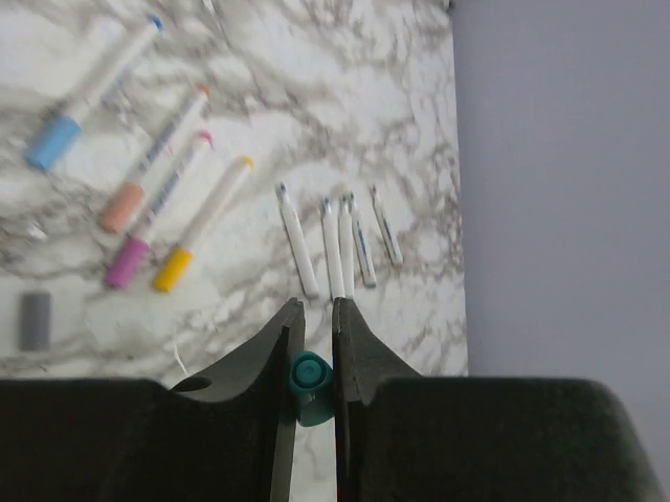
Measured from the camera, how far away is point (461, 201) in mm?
760

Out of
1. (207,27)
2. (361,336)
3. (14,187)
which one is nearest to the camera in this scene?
(361,336)

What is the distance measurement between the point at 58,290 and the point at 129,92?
127 mm

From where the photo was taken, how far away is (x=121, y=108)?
0.25 m

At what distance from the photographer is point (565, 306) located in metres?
0.68

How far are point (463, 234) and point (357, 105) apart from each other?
0.39 m

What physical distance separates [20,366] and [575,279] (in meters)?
0.72

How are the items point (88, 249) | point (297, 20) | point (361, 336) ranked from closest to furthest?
point (361, 336)
point (88, 249)
point (297, 20)

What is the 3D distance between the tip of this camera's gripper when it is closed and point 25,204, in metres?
0.17

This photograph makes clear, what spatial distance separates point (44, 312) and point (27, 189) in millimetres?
65

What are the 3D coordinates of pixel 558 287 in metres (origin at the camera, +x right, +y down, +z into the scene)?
(0.369, 0.051, 0.686)

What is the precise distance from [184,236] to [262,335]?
8.02 inches

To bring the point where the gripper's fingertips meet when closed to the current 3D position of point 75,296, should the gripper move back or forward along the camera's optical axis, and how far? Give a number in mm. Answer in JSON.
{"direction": "forward", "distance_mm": 82}

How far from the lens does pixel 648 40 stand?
1.895ft

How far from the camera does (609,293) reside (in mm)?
644

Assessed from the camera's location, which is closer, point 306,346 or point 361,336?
point 361,336

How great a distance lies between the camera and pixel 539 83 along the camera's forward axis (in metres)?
0.66

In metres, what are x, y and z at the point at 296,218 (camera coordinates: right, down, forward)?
(-0.037, -0.034, 0.366)

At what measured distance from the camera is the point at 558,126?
0.66 meters

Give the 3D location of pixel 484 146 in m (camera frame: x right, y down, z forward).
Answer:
(0.258, -0.195, 0.727)

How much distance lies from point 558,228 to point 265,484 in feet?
2.35

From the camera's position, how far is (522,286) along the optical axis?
2.356ft

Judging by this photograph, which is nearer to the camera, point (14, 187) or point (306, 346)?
point (14, 187)

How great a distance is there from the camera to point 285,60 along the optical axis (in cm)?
36.7

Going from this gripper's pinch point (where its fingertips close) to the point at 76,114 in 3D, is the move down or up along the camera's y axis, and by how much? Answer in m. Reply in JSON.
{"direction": "up", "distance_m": 0.096}

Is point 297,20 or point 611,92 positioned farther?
point 611,92

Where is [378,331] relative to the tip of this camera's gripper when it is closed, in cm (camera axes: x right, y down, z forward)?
(5.5, 7.2, 35.2)
